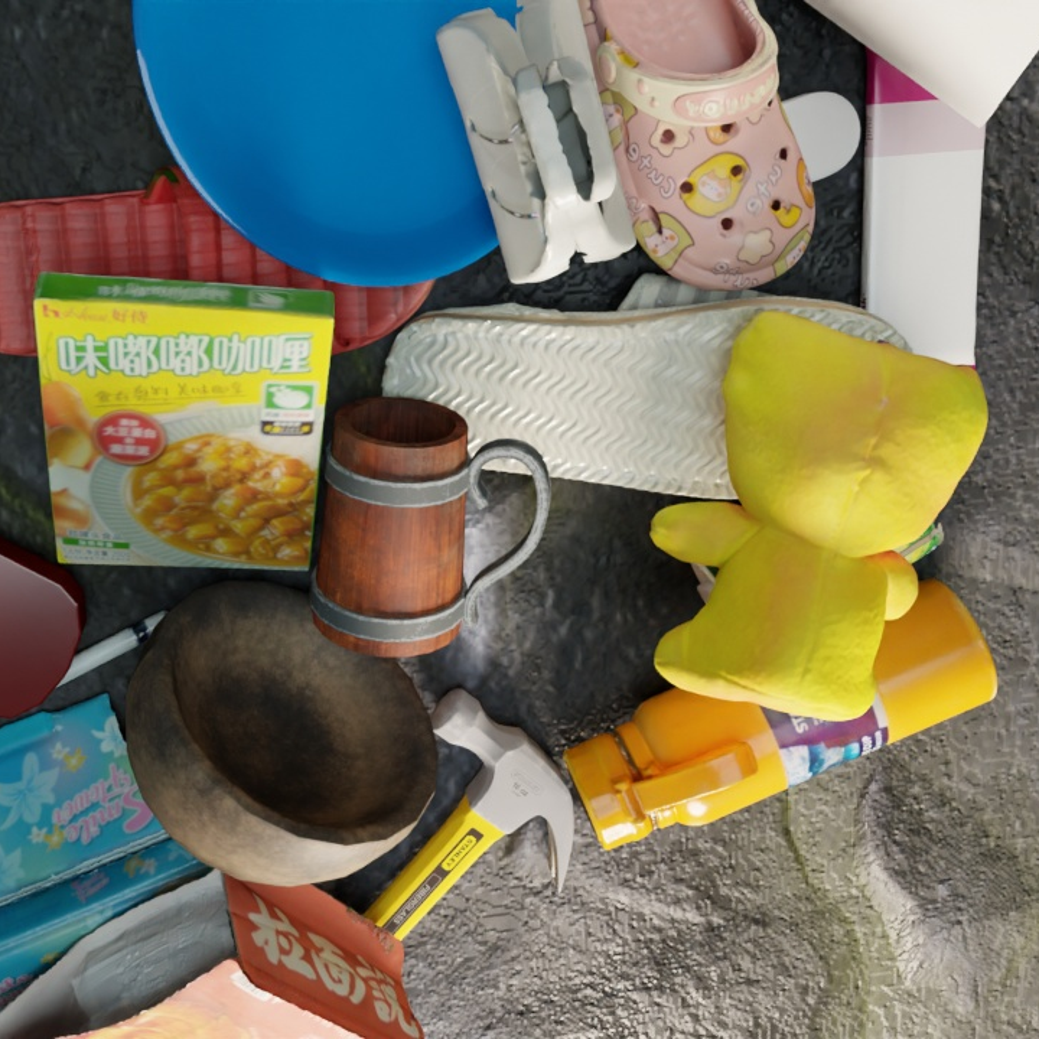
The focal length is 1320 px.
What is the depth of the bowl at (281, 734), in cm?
67.1
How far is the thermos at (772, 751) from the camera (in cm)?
73.6
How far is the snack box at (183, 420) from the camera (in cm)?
64.4
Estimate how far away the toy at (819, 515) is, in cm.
64.0
